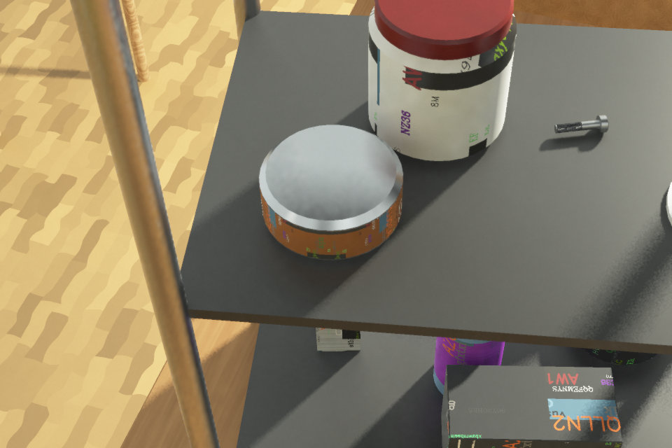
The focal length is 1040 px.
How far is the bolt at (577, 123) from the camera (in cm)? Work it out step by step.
Physical size ≈ 3.3 cm
Edges: (555, 124), (607, 123)
Apparent size = √((607 - 555)² + (124 - 123)²) = 52 px
Distance from the camera = focal length · physical size / apparent size = 1040 · 3.3 / 52 = 66.0 cm
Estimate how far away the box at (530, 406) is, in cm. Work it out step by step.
Physical size ≈ 12.9 cm
Edges: (442, 406), (617, 406)
Apparent size = 617 - 442 = 175 px
Distance from the camera = focal length · physical size / apparent size = 1040 · 12.9 / 175 = 76.7 cm
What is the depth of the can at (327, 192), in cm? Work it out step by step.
Physical size ≈ 8.2 cm
Edges: (260, 192), (402, 192)
Apparent size = 402 - 260 = 142 px
Distance from the camera = focal length · physical size / apparent size = 1040 · 8.2 / 142 = 60.1 cm
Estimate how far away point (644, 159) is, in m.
0.659
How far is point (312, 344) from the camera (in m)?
0.908
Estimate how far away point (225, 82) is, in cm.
253.9
